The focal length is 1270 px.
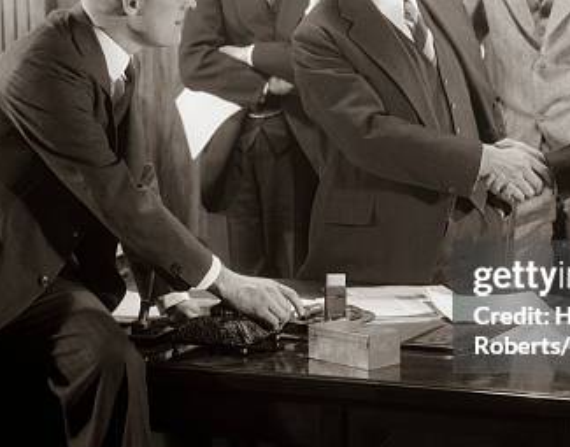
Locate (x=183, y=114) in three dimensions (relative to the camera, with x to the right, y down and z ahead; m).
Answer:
(-0.36, -0.39, 4.58)

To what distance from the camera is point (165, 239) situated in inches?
118

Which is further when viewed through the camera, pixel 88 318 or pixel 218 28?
pixel 218 28

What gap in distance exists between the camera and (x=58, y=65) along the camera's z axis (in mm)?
2962

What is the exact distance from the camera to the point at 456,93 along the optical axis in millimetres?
4090

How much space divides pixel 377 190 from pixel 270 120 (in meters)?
0.46

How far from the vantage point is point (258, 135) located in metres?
4.39

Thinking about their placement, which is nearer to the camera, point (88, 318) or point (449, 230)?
point (88, 318)

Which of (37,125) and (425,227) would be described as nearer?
(37,125)

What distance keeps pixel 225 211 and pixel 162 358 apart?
1.67m

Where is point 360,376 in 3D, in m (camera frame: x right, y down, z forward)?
(0.16, 0.32, 2.65)

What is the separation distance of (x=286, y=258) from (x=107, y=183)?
1513 millimetres

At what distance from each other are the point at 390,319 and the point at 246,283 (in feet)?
1.30

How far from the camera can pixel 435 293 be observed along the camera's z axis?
339cm

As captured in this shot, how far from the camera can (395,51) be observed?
4064mm

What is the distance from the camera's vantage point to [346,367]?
9.06 feet

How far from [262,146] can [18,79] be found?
153 cm

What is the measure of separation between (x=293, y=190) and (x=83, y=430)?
171 cm

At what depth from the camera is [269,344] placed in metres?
2.98

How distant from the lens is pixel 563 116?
3989 millimetres

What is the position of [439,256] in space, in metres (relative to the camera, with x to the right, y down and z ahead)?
(0.50, 0.11, 4.09)
